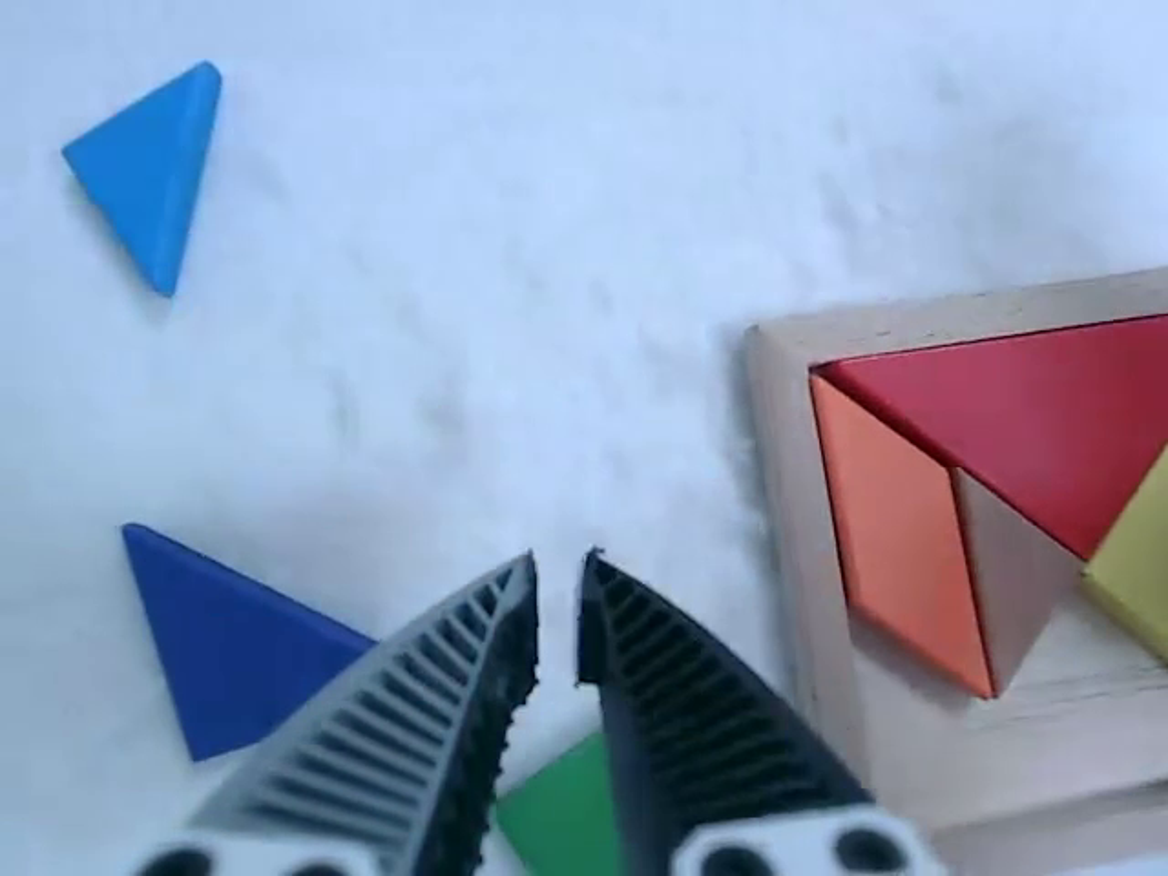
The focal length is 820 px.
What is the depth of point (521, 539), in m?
0.17
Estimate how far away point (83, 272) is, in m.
0.17
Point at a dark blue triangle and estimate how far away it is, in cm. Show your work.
Position in the image: (229, 639)
Opposite edges: (179, 725), (252, 579)
Span in the image = √((252 − 179)² + (725 − 579)²) = 163 px
Actual span ≈ 3.0 cm
Depth = focal length × actual span / span in the image = 820 × 3.0 / 163 = 15.1 cm
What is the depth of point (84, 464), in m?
0.16
